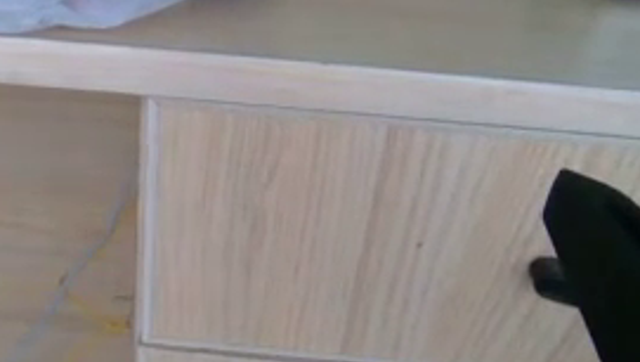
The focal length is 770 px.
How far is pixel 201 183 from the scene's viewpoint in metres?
0.290

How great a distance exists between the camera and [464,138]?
0.282 metres

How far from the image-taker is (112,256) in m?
0.850

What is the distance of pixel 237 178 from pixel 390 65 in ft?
0.228

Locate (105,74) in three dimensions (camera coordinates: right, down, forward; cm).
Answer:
(-7.4, -3.6, 25.6)

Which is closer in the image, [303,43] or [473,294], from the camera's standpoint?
[303,43]

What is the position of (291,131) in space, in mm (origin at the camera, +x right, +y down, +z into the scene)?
(-12, -17, 278)

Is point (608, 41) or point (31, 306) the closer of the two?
point (608, 41)

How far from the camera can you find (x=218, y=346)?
13.31 inches

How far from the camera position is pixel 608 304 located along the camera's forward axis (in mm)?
121

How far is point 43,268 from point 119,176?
16.8cm

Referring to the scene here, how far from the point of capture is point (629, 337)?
0.374 feet

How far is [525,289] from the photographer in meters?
0.321

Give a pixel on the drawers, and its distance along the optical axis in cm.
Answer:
[438, 261], 31.3 cm

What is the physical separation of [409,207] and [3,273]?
705mm

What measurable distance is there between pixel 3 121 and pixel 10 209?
0.359 feet

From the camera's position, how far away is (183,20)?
27.7 centimetres
